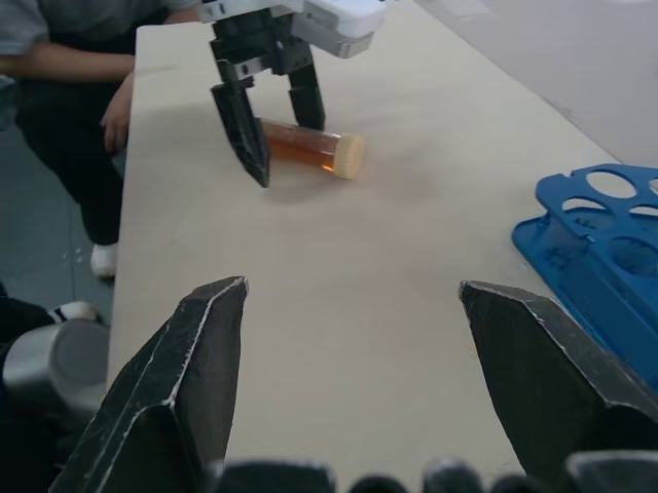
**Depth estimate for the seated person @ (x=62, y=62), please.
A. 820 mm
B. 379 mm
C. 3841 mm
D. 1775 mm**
A.

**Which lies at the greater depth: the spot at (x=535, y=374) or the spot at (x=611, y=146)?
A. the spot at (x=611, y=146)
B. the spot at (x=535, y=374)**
A.

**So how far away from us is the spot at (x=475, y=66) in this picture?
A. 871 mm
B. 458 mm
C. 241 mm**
B.

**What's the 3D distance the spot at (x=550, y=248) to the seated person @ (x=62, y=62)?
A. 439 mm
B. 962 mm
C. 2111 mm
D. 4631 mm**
B.

